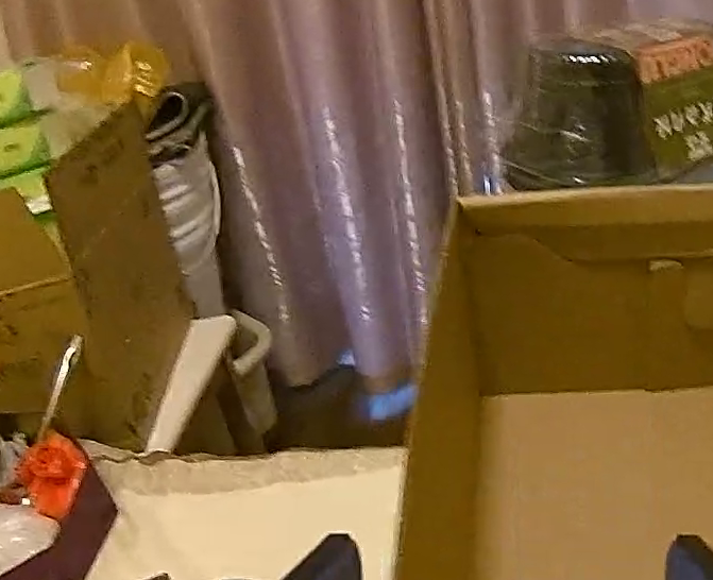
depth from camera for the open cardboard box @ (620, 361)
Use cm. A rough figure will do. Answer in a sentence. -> The camera is separated from the open cardboard box @ (620, 361) by 43 cm.
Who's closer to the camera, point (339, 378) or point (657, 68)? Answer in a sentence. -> Of point (339, 378) and point (657, 68), the camera is closer to point (657, 68).
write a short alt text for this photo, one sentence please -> a cluttered room with cardboard boxes in front of a long, shiny curtain.
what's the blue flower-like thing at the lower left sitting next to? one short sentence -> the flower-like thing at the lower left is actually orange-red, and it's next to a dark maroon surface.
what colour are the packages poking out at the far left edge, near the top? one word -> green
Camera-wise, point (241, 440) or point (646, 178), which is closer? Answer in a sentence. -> Between point (646, 178) and point (241, 440), the nearer to the camera turns out to be point (646, 178).
